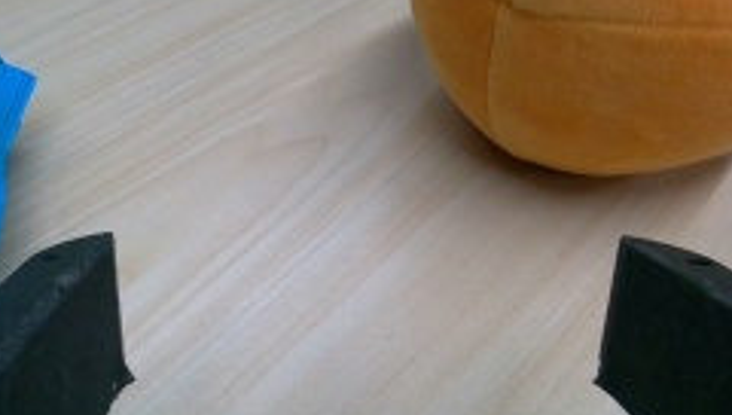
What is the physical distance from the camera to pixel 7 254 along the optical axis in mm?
182

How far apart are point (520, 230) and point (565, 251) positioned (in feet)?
0.05

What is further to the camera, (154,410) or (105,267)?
(154,410)

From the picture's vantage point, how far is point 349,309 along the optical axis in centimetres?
17.7

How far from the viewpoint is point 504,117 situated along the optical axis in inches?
7.38

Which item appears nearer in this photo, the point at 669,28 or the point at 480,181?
the point at 669,28

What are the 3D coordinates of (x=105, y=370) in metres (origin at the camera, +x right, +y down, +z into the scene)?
(-0.036, 0.023, 0.088)

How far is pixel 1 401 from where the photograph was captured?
60mm

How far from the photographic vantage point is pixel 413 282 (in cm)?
18.6

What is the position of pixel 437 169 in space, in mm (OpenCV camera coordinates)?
(23, -12, 219)

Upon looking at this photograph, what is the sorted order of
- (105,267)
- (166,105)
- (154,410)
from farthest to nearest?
(166,105), (154,410), (105,267)

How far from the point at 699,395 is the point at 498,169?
0.14 meters

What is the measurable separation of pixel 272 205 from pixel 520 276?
0.248ft

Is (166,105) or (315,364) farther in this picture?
(166,105)

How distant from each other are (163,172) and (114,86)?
0.06 m

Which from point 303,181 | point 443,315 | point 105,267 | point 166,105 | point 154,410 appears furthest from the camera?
point 166,105

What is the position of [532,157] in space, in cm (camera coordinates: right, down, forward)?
(4.8, -1.4, 19.9)

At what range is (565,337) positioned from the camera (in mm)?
176

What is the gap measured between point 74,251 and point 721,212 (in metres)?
0.19

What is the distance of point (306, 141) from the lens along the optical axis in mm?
226

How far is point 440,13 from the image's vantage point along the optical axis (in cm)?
18.5

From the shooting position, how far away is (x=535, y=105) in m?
0.18

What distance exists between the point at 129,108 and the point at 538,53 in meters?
0.14
